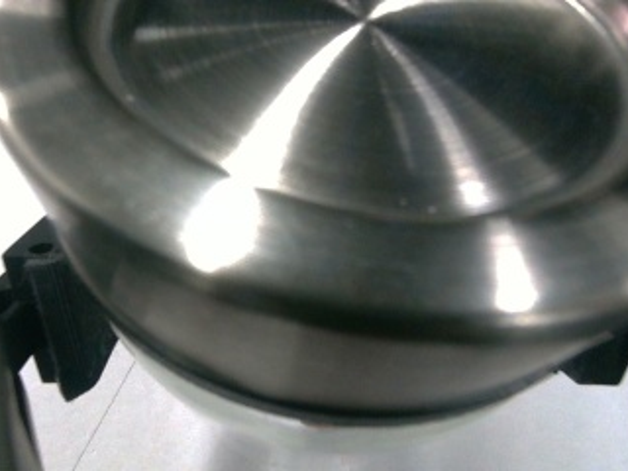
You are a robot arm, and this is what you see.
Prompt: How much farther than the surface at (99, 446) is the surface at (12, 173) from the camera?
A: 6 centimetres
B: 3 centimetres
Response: A

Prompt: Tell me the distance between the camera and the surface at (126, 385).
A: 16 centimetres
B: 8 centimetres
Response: A

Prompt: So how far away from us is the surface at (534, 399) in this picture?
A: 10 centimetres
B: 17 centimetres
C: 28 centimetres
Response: B

